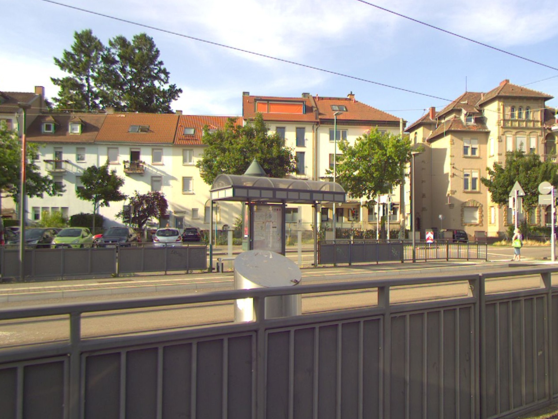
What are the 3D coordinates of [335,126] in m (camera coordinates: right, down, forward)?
(6.39, -9.02, 48.93)

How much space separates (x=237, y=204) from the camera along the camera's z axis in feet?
156

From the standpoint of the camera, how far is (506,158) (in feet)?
133

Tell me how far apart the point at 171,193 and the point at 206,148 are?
10.2 m

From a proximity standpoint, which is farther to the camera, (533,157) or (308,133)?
(308,133)

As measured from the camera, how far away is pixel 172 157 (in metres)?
46.9

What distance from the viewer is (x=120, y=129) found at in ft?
155

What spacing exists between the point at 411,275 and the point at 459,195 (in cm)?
4066

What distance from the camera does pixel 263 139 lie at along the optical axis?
35.1m

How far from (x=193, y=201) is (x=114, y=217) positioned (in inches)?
330

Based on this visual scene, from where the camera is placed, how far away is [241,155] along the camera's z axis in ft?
117

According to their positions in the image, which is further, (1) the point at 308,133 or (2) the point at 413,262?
(1) the point at 308,133

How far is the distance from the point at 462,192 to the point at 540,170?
36.7ft

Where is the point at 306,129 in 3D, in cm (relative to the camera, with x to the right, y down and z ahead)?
(306, -853, 4834)

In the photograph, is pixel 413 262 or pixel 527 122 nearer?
pixel 413 262

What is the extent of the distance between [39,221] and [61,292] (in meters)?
36.3

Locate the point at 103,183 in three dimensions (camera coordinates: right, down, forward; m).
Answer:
(-14.56, -2.06, 36.04)

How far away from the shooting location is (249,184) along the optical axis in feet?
42.7

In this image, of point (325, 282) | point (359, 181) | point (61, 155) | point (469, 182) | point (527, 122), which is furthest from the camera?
point (469, 182)

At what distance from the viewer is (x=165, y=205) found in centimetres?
4659

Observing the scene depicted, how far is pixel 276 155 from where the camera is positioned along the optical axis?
37.2 meters

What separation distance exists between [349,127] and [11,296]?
4350 cm

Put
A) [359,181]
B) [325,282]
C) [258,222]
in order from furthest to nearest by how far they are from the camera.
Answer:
[359,181], [258,222], [325,282]
